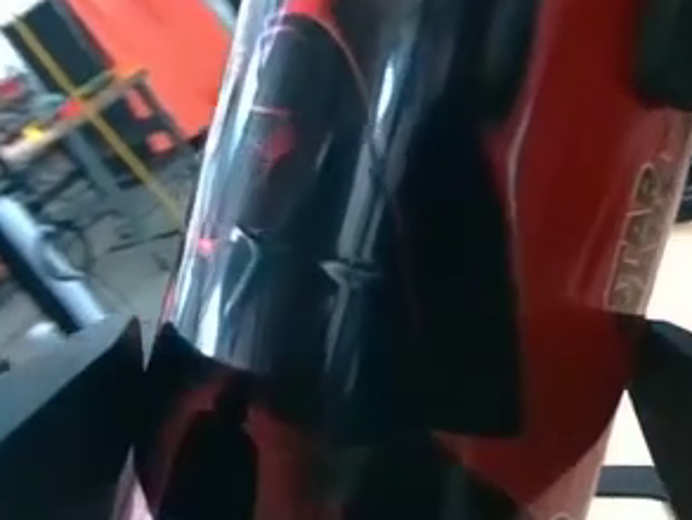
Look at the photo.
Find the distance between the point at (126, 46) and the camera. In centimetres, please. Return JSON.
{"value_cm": 464}
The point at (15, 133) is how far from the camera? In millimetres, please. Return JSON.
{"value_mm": 4066}
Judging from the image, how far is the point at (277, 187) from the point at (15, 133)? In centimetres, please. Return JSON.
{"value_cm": 442}
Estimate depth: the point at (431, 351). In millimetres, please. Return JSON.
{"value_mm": 83}
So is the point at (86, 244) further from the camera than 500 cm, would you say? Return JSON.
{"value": false}
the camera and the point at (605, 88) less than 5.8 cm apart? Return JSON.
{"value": false}
